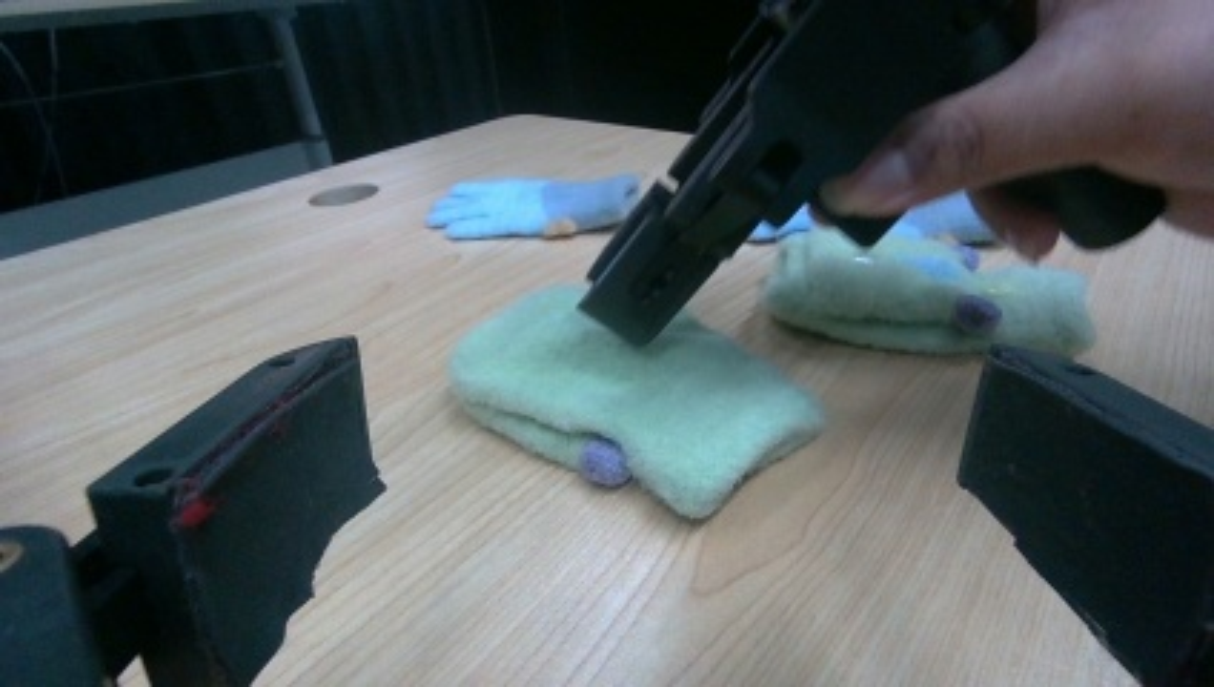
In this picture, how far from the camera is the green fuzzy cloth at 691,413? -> 18 centimetres.
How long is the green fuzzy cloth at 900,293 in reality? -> 12 centimetres.
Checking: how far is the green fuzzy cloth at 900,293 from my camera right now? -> 23 centimetres.
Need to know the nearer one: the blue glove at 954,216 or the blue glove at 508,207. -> The blue glove at 954,216.
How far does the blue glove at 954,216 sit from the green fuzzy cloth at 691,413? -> 21 centimetres.
